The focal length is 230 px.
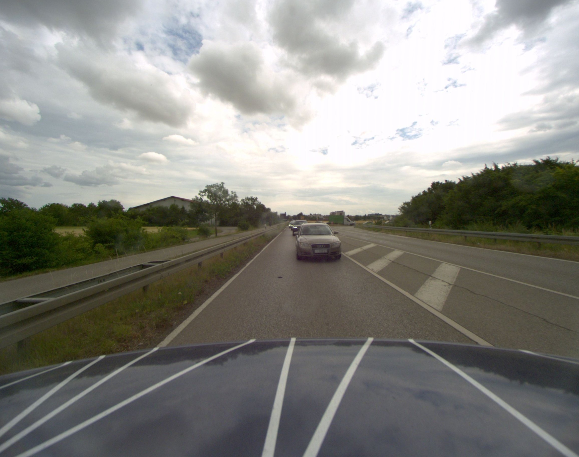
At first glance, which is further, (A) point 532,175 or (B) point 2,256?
(A) point 532,175

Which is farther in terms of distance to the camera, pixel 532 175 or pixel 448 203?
pixel 448 203

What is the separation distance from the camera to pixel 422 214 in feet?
106

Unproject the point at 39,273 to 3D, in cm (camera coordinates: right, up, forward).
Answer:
(-911, -164, 856)

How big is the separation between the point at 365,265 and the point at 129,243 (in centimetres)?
1250

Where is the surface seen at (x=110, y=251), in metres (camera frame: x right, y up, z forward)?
(-9.16, -1.19, 11.93)

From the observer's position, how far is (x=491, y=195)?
2035 centimetres

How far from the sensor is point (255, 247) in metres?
13.0

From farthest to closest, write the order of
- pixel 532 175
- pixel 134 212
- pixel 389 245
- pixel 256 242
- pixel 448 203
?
pixel 134 212 > pixel 448 203 > pixel 532 175 > pixel 256 242 > pixel 389 245

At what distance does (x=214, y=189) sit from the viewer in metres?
28.5

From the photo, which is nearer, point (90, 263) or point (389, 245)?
point (90, 263)

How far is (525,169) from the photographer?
18620 millimetres

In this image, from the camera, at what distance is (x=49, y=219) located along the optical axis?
940 cm

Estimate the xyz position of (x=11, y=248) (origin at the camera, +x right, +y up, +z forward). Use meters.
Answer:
(-9.62, -0.69, 8.12)

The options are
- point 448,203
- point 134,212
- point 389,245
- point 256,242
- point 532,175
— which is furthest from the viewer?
point 134,212

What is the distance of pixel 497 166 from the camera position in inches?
873

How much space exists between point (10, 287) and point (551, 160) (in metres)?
36.3

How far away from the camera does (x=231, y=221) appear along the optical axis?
248ft

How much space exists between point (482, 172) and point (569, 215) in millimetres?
9678

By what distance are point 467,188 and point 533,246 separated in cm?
1589

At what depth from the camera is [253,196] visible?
63750mm

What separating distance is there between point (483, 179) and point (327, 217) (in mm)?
47919

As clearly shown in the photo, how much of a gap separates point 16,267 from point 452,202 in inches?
1180
